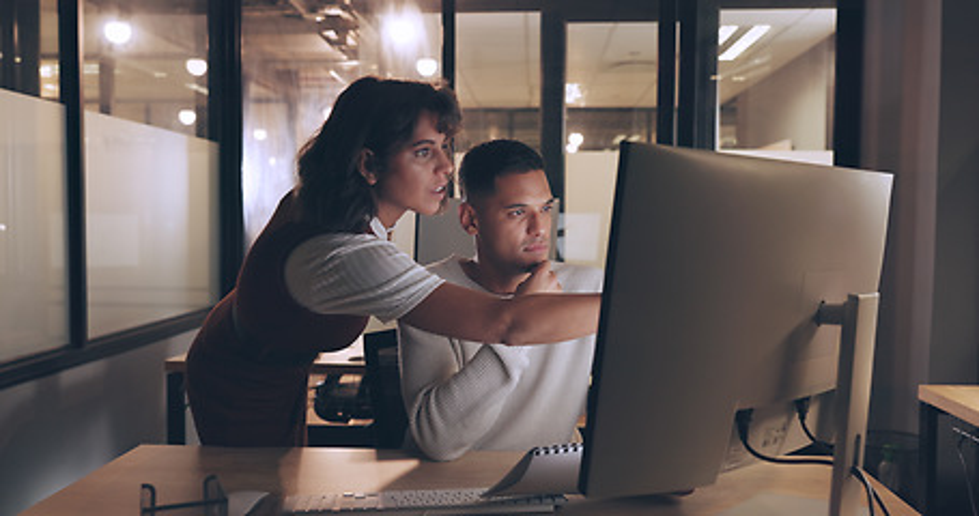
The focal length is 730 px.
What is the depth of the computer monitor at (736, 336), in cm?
68.7
